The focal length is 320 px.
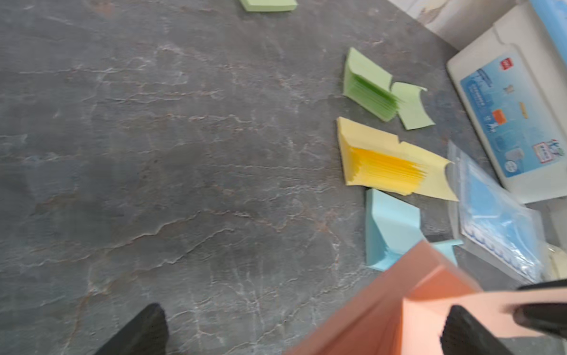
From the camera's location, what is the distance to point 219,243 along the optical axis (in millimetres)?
246

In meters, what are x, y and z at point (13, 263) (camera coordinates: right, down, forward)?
(-0.144, 0.041, 0.183)

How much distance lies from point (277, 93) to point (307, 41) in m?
0.10

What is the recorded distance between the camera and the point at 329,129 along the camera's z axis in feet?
1.15

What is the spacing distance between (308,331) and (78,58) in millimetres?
258

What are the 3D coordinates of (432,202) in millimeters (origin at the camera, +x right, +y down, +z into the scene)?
(199, 30, 418)

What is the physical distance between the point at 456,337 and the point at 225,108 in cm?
23.9

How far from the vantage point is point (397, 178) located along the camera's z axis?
0.35 meters

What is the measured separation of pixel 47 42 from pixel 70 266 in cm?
14.3

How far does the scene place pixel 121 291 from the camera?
20.6 centimetres

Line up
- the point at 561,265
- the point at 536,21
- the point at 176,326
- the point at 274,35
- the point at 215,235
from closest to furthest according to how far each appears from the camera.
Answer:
the point at 176,326 → the point at 215,235 → the point at 274,35 → the point at 536,21 → the point at 561,265

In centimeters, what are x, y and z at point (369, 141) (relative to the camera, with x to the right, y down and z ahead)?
(10.3, -4.1, 37.2)

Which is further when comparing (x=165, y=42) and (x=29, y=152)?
(x=165, y=42)

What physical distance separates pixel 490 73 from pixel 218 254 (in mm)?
540

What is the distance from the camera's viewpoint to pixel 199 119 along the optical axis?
0.27 metres

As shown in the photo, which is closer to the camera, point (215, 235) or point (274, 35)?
point (215, 235)

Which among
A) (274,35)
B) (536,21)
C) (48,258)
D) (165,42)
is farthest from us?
(536,21)

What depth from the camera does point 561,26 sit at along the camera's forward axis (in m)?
0.42

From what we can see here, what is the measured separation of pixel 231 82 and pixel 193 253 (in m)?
0.15

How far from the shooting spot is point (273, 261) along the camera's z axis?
0.873 ft

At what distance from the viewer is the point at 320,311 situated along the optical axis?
0.28 m

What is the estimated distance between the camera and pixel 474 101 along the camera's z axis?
55.0 centimetres

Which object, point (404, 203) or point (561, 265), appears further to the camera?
point (561, 265)
